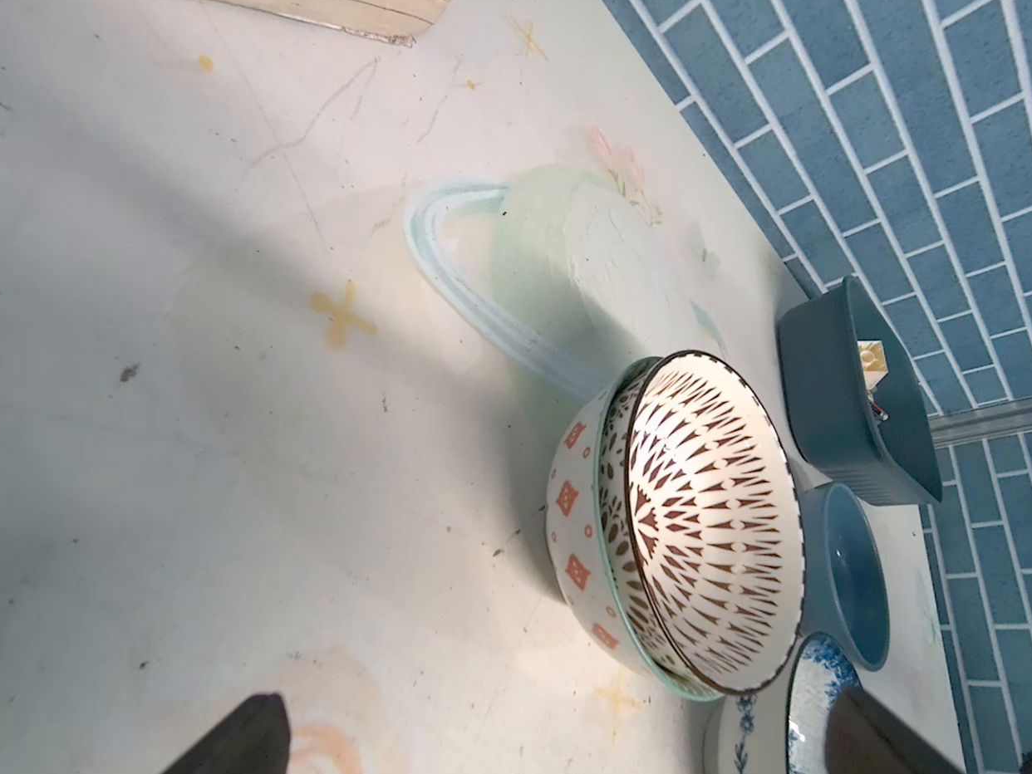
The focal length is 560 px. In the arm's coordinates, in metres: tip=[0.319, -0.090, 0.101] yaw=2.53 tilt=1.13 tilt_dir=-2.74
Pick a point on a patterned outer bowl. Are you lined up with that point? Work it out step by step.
Patterned outer bowl: pixel (574, 536)
Where the gripper would land, going straight down: (300, 678)
Gap right in the image ≈ 0.062 m
Gap up in the image ≈ 0.037 m
Image right, in the arm's axes = (cos(yaw), sin(yaw)) = (cos(2.53), sin(2.53)) = (-0.819, 0.574)
Image up, in the arm's axes = (-sin(yaw), cos(yaw)) = (-0.574, -0.819)
Move = gap right × image right + gap up × image up = 0.062 × (-0.819, 0.574) + 0.037 × (-0.574, -0.819) = (-0.072, 0.005) m
Goal = tip + move = (0.319, -0.090) + (-0.072, 0.005) = (0.247, -0.085) m
Length of the move = √((-0.072)² + 0.005²) = 0.072 m
Lined up (within 0.02 m)? 0.072 ≥ 0.02, so no
